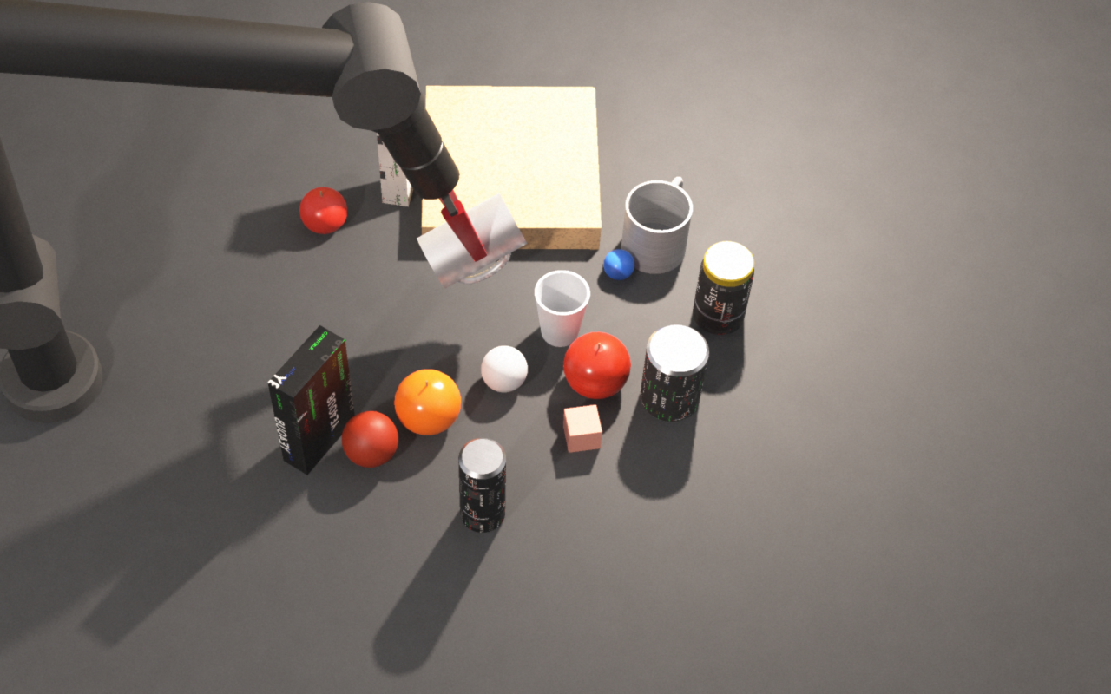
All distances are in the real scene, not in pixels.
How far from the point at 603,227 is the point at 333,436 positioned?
475 millimetres

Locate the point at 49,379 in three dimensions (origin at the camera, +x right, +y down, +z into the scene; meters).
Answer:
(-0.601, 0.039, 1.937)

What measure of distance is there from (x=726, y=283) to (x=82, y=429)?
2.616ft

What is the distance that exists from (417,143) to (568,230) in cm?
37.9

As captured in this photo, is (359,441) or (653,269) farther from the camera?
(653,269)

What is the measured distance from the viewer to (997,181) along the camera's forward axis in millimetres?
2238

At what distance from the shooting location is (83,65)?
1557mm

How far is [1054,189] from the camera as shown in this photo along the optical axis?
7.329 ft

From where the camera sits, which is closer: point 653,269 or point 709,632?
point 709,632

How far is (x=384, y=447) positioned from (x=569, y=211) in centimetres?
42.5

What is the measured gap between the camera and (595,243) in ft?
7.01

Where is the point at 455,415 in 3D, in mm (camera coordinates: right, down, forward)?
(-120, 81, 1948)

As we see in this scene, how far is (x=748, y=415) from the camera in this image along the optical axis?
6.597ft

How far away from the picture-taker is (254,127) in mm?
2248

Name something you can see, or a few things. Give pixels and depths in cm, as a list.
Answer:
- cup (561, 306): 206.6 cm

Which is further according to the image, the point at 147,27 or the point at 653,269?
the point at 653,269

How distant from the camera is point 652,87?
2316 millimetres

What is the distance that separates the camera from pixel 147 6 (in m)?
2.37
